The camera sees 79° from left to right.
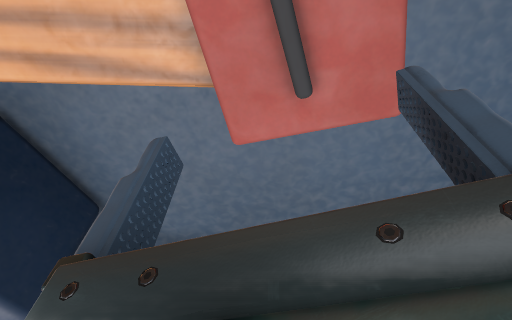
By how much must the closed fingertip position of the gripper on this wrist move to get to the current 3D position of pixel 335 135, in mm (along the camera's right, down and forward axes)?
(324, -85, 1155)

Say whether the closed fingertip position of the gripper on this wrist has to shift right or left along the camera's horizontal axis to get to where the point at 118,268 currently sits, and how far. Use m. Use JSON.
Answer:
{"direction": "left", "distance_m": 0.043}

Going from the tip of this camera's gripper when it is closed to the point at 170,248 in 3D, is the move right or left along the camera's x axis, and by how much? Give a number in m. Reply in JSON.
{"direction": "left", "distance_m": 0.031}

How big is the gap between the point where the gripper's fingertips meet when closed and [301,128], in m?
0.247

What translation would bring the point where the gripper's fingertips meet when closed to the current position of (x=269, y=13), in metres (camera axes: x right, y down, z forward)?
(0.003, -0.131, 0.164)

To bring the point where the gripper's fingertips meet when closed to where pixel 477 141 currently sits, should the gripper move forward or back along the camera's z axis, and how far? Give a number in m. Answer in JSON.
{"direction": "back", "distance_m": 0.065}

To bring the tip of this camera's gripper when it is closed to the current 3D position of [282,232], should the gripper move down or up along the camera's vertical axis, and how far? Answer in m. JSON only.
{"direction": "down", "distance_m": 0.033}

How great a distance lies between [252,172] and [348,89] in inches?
43.07

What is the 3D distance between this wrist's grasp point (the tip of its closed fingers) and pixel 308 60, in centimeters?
21.7

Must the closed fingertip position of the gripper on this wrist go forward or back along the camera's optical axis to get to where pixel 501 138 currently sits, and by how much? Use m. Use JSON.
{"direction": "back", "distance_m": 0.068}

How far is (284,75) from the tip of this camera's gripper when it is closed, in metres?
0.217

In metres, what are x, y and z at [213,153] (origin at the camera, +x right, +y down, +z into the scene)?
(-0.189, -0.029, 1.382)

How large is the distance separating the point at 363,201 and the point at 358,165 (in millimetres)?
229

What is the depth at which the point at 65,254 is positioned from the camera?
1311 mm

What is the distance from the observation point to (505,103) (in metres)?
1.197

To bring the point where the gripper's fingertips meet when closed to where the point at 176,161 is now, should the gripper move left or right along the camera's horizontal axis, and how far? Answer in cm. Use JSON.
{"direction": "left", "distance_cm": 5.2}

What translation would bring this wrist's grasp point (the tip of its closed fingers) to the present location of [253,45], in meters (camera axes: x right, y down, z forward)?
(-0.013, -0.105, 0.183)

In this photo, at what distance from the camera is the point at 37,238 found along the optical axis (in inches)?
48.46

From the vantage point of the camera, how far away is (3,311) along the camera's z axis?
1.058 m

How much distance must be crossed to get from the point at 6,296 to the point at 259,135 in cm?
120.0
